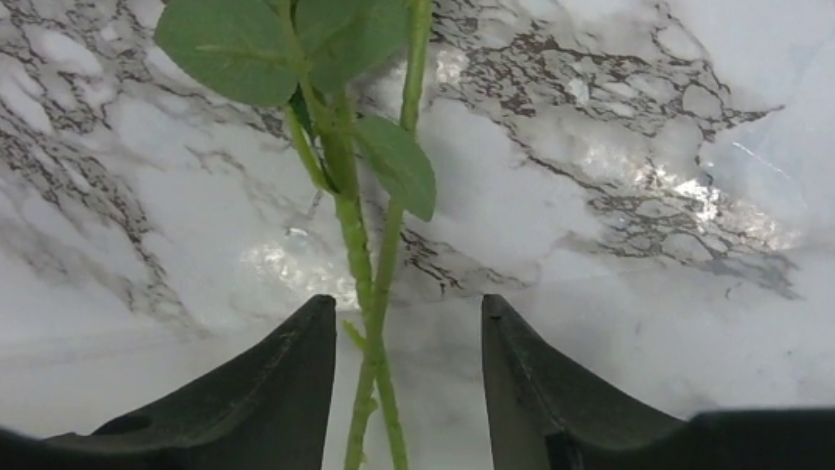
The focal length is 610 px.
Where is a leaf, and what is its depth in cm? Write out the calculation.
Position in the image: (226, 38)
Edge pixels: (171, 1), (295, 84)
Span in the image = √((295 - 171)² + (84 - 1)²) = 149 px
Actual span ≈ 3.6 cm
Distance = focal length · actual span / span in the image = 610 · 3.6 / 149 = 14.7 cm
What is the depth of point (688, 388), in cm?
19.5
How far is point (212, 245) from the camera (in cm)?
19.8
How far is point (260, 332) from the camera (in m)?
0.203
